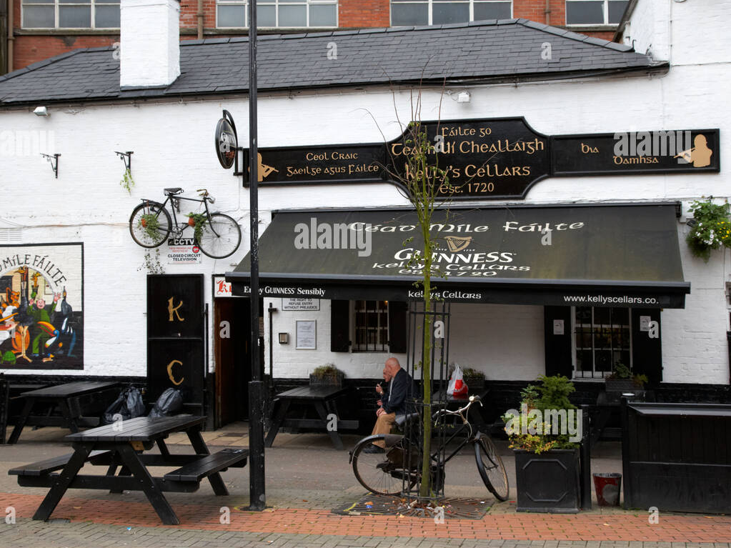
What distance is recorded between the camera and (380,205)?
42.2 ft

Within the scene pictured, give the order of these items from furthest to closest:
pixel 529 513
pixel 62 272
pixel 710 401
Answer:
pixel 62 272, pixel 710 401, pixel 529 513

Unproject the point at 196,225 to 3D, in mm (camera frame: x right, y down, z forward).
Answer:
(-2699, -778, 13112)

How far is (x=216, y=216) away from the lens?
43.4 ft

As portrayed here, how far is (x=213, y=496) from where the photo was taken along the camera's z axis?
8.87 metres

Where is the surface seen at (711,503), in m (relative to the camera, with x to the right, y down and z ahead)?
(3.23, 2.14, 7.86)

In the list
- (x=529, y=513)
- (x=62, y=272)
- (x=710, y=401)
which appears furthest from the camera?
(x=62, y=272)

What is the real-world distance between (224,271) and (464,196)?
3.99 m

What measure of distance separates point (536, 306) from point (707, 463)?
477cm

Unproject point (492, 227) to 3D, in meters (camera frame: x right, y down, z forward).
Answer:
(1.85, -0.68, 12.10)

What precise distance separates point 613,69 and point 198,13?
15.5 meters

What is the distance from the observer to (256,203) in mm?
8219

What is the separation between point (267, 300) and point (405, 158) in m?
3.14

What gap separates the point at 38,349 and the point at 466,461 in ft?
24.4

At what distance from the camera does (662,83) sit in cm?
1195

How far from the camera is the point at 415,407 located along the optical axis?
8830 mm

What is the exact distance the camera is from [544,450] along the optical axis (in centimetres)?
788

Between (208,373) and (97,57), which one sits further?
(97,57)

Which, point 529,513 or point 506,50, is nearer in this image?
point 529,513

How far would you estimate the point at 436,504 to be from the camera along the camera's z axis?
8.16 meters

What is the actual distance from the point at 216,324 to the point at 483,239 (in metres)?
4.55

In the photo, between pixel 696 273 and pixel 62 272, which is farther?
pixel 62 272

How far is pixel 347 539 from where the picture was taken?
702 centimetres
